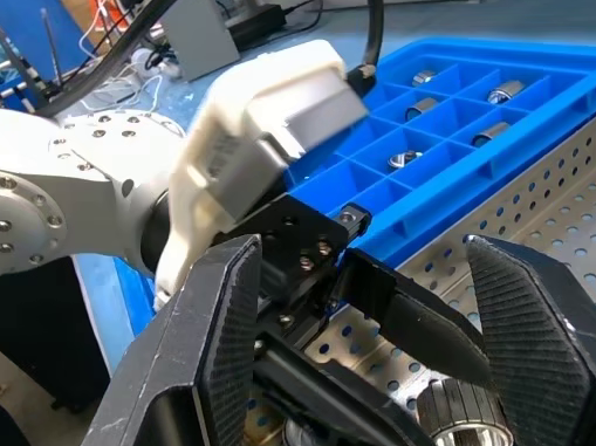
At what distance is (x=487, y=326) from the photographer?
9.6 cm

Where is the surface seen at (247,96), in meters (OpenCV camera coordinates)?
(-0.012, -0.030, 0.110)

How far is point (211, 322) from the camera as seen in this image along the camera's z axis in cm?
7.0

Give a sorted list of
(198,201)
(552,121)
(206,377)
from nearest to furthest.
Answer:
(206,377), (198,201), (552,121)

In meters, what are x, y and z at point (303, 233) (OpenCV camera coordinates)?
(0.002, 0.004, 0.161)

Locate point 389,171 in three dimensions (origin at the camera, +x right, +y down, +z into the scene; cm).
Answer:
(7.2, -4.0, 35.8)

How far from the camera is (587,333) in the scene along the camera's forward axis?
66mm

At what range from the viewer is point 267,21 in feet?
3.36

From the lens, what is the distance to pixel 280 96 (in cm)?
11.5

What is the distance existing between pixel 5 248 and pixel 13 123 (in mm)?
52

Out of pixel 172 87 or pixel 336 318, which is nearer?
pixel 336 318

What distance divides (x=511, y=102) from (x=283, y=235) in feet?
0.91

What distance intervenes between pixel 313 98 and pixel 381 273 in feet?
0.28

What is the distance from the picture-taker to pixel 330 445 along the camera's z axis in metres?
0.14

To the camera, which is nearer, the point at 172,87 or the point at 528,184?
the point at 528,184

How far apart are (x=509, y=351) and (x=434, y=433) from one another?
0.407 ft

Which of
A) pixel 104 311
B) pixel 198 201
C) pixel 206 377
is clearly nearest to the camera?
pixel 206 377

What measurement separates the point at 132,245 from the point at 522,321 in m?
0.15

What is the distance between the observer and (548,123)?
0.29 metres

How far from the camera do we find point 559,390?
0.07 meters

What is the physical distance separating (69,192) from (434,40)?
16.45 inches

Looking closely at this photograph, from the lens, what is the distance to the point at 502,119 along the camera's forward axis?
34.9 cm

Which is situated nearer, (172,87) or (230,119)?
(230,119)
